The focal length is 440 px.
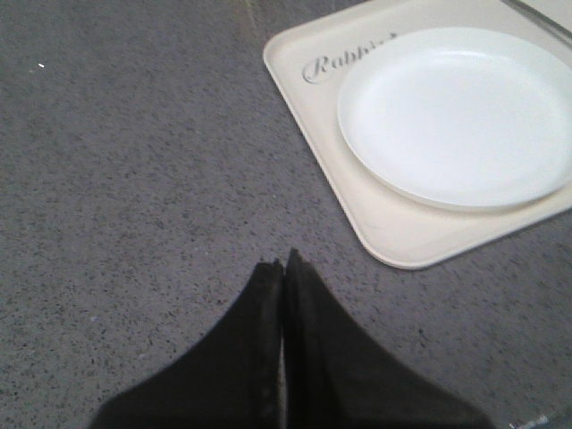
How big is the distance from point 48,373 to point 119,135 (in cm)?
20.4

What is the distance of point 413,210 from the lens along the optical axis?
1.014 ft

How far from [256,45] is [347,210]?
8.87 inches

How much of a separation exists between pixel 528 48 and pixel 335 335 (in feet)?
1.232

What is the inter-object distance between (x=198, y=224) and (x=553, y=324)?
23.7 cm

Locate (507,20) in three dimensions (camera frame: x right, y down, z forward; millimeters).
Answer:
(205, -162, 411)

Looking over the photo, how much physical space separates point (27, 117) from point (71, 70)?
0.070 meters

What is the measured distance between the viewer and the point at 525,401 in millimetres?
233

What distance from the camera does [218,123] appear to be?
0.388 m

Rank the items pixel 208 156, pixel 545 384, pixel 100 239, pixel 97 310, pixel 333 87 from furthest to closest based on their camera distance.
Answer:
pixel 333 87
pixel 208 156
pixel 100 239
pixel 97 310
pixel 545 384

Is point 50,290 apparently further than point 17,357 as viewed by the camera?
Yes

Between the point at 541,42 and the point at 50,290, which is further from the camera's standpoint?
the point at 541,42

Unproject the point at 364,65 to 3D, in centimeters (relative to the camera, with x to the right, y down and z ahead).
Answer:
(6.7, -11.1, 37.7)

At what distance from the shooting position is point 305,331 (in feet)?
0.278

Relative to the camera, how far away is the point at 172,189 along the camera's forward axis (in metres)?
0.351

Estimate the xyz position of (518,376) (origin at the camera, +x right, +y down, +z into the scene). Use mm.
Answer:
(126, 99, 241)

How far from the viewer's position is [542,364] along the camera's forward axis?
0.243 m

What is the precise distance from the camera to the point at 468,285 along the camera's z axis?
0.898 ft

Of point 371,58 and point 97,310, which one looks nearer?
point 97,310

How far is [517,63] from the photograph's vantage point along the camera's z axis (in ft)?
1.218

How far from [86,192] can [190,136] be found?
9.7 cm

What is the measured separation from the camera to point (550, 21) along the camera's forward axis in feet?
1.317

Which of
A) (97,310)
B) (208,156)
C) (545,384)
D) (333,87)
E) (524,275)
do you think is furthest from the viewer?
(333,87)
